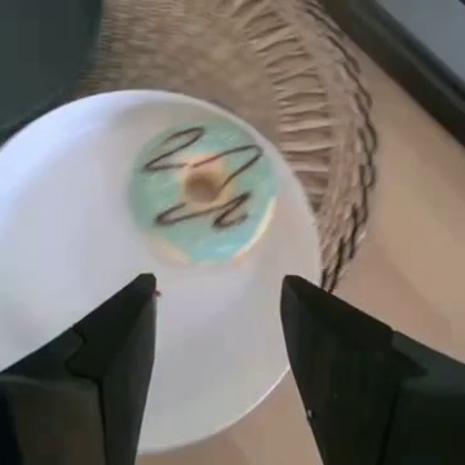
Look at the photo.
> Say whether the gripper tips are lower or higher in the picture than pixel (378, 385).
higher
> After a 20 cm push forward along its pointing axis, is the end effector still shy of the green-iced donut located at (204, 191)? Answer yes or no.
no
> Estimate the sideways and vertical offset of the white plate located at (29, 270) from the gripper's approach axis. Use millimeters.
left 98 mm, down 48 mm
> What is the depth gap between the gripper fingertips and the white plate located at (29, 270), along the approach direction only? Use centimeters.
11.8 cm
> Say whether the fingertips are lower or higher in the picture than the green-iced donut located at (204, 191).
lower
